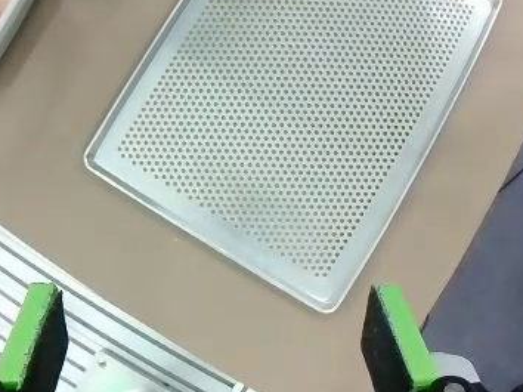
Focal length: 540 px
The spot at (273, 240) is 0.0 centimetres above the tabletop.
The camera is 55.2 centimetres above the tabletop.
